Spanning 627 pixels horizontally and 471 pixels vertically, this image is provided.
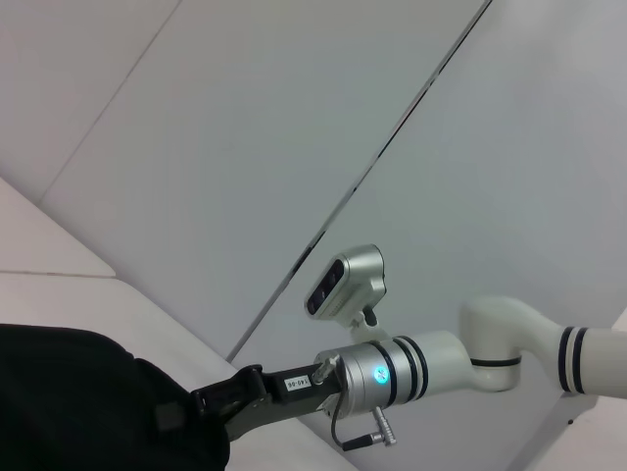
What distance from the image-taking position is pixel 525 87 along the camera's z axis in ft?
2.657

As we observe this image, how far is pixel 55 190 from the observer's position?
91.6cm

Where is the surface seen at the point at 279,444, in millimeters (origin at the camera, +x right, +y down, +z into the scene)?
(-31, 235, 690)

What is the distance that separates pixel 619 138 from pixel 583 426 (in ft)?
4.315

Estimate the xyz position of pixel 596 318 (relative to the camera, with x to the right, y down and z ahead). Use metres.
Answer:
(0.377, 0.103, 0.784)

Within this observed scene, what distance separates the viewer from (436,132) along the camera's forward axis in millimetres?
832

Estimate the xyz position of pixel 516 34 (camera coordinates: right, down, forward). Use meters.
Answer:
(0.284, -0.276, 0.813)

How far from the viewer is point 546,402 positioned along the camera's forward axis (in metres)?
0.782

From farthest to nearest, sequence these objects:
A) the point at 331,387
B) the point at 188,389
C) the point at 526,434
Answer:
the point at 526,434 → the point at 188,389 → the point at 331,387

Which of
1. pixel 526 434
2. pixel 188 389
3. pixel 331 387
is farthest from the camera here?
pixel 526 434

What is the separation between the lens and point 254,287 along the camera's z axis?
0.861 m

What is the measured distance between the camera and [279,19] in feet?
2.874

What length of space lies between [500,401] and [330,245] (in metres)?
0.306

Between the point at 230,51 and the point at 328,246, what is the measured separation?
32.3 cm

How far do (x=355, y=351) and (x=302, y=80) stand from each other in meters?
0.488

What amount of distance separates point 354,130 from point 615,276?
0.396 m

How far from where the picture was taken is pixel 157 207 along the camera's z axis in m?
0.890

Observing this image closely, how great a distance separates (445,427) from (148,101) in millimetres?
630

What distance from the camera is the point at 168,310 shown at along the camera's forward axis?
0.874m

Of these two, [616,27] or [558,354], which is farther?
[616,27]

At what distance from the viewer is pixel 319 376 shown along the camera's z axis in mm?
488

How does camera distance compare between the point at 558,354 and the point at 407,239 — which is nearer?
the point at 558,354

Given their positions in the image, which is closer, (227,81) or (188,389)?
(188,389)
